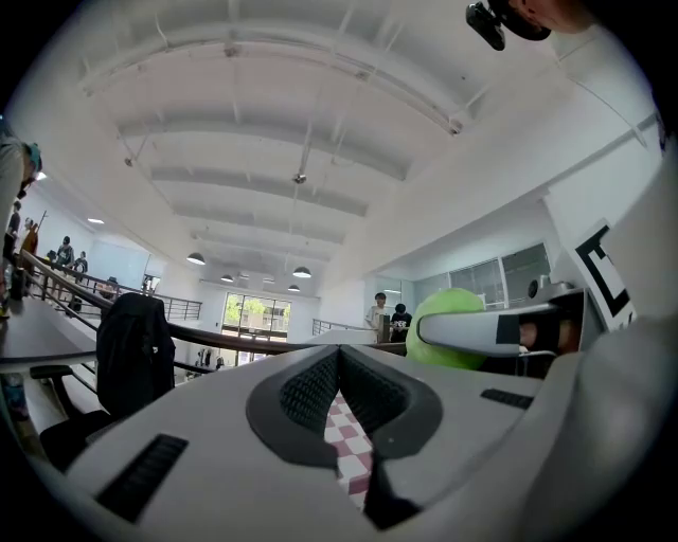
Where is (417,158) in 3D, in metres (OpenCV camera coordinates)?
(1.300, -1.848, 2.180)

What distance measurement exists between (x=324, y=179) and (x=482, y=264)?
3.856 m

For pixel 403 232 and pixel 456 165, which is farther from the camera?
pixel 403 232

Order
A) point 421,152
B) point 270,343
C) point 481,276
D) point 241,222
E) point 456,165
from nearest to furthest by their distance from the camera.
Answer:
1. point 270,343
2. point 456,165
3. point 421,152
4. point 481,276
5. point 241,222

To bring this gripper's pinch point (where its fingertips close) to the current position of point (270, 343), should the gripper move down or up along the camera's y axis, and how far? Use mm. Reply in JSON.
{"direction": "down", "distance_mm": 370}

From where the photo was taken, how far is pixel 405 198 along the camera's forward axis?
2525 mm

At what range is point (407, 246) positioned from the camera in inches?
94.21

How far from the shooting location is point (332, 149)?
2.143m

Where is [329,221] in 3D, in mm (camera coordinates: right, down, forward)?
(-268, -1375, 4474)

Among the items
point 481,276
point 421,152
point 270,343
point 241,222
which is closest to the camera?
point 270,343

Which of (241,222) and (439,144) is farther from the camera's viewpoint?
(241,222)

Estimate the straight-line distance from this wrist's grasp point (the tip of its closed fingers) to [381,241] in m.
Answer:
3.167

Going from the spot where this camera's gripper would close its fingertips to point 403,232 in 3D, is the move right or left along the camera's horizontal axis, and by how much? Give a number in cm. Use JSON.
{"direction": "right", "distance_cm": 105.1}

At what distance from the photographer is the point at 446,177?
171.1cm

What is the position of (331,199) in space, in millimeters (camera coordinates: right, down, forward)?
(-197, -1672, 3625)

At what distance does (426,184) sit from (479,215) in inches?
41.75

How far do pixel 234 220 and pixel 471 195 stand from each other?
17.920 feet

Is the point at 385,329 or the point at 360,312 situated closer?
the point at 385,329

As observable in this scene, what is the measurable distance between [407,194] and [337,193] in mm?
1573

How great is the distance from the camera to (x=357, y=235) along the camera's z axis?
14.042 ft

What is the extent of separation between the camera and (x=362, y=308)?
152.12 inches

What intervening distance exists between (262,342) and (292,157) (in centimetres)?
301.0

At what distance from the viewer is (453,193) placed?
5.276ft

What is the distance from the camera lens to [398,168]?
98.18 inches

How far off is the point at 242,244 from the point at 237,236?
33.8 centimetres

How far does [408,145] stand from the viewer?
6.619ft

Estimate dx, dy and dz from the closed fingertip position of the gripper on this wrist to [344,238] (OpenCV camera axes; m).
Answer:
(0.173, -1.074, 5.099)
